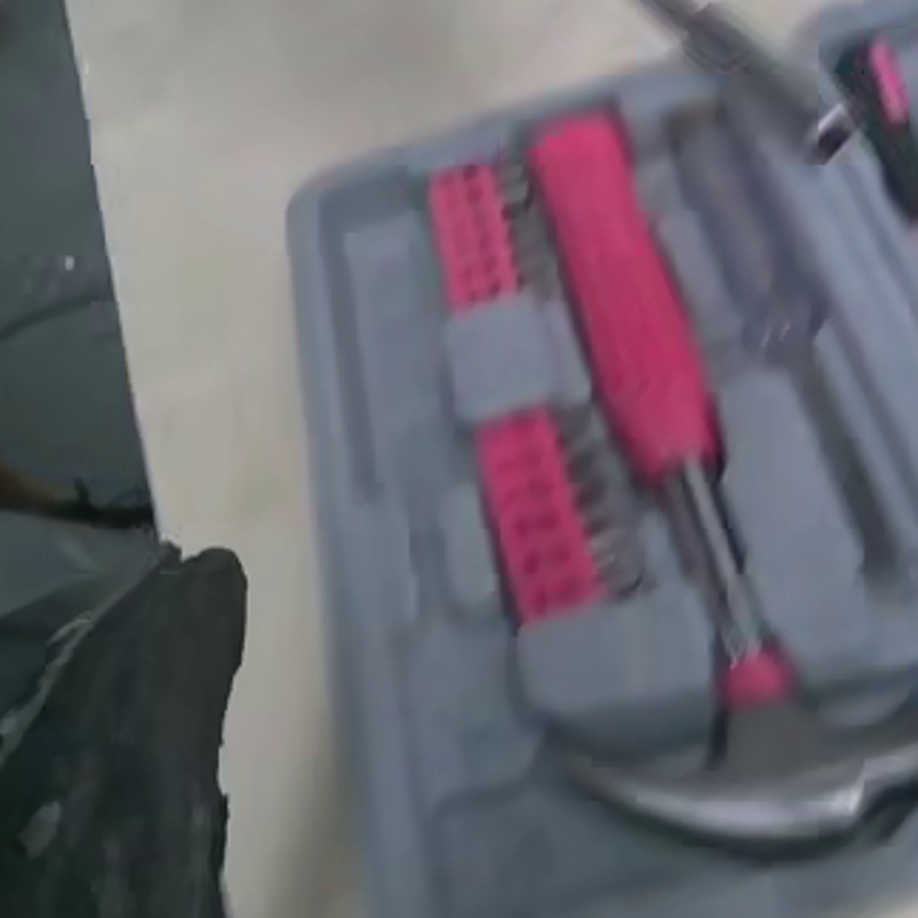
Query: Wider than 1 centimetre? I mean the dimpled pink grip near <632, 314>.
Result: Yep
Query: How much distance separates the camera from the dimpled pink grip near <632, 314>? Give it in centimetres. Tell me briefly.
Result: From the lens, the dimpled pink grip near <632, 314> is about 23.5 centimetres away.
